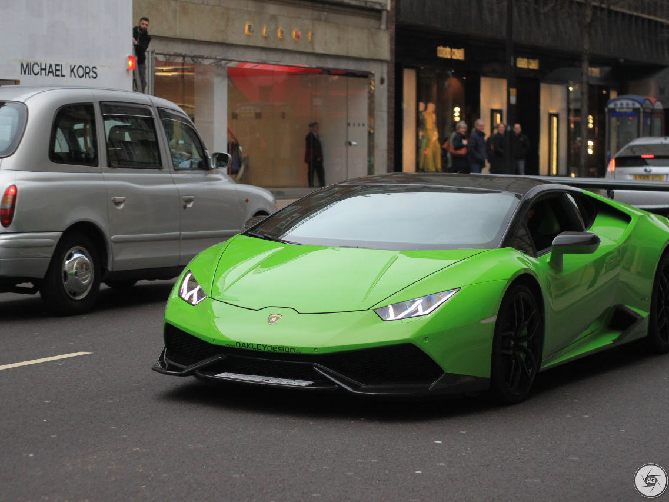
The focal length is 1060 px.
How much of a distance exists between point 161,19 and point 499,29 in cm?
1486

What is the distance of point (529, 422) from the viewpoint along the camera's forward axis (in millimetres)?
5312

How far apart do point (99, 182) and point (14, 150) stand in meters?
0.84

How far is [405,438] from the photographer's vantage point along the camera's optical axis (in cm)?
492

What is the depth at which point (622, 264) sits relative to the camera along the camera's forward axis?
22.7 feet

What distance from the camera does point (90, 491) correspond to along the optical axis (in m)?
4.06

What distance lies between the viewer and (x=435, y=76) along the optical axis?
108ft

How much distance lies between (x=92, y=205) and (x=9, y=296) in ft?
6.34

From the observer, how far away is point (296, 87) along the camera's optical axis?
26994mm

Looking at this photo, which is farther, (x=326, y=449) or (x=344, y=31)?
(x=344, y=31)

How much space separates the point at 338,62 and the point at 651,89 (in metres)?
22.8

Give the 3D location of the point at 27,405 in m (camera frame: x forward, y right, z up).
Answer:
(5.52, -1.59, -0.80)

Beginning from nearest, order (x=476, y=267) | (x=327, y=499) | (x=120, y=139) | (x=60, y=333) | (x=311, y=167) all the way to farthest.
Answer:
(x=327, y=499), (x=476, y=267), (x=60, y=333), (x=120, y=139), (x=311, y=167)

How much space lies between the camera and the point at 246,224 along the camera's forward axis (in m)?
6.91

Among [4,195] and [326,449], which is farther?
[4,195]

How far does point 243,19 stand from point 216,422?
20.7 metres

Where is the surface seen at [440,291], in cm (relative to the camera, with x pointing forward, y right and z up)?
(526, 53, -20)

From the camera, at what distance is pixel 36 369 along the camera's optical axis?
652 cm

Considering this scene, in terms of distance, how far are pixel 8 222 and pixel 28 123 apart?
35.1 inches

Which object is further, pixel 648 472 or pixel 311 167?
pixel 311 167

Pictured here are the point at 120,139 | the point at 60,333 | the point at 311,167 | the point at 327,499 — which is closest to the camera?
the point at 327,499

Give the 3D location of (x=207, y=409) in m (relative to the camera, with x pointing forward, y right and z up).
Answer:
(5.39, -0.64, -0.81)

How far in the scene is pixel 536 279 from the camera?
5.81 m
